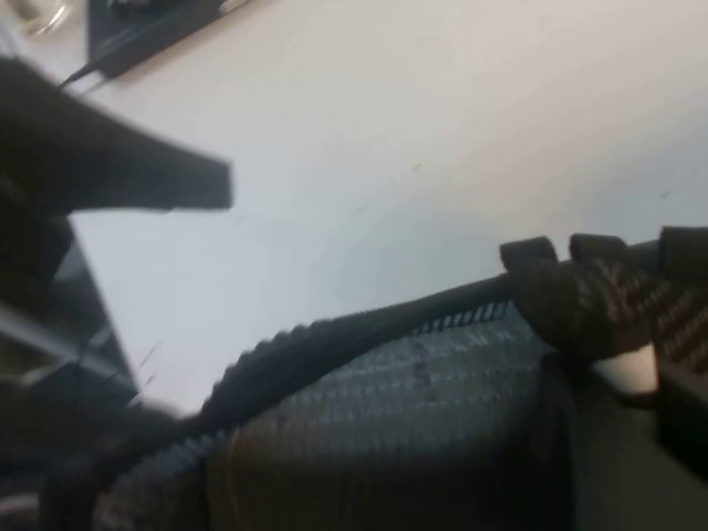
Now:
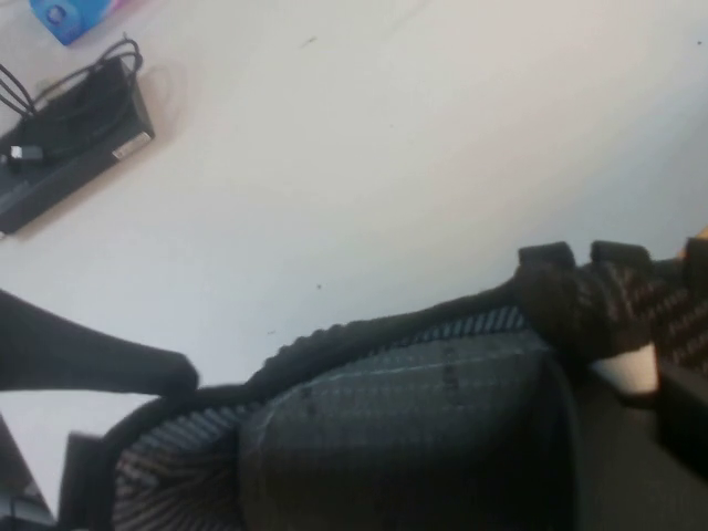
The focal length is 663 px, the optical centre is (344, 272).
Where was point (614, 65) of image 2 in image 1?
out of view
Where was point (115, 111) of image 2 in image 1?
out of view
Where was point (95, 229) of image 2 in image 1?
[196, 82]
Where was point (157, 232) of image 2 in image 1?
[258, 92]
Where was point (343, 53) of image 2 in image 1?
out of view
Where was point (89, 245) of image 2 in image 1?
[189, 97]
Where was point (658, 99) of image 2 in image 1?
out of view
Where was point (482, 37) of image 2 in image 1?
out of view
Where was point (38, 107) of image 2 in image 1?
out of view
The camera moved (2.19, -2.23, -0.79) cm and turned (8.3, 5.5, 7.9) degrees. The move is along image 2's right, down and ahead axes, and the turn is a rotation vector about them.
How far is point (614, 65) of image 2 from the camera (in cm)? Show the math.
Same point in image 1: out of view, so can't triangulate
Estimated depth ≈ 51.1 cm
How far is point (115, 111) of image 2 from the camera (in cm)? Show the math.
Same point in image 1: out of view, so can't triangulate
Estimated depth ≈ 71.1 cm
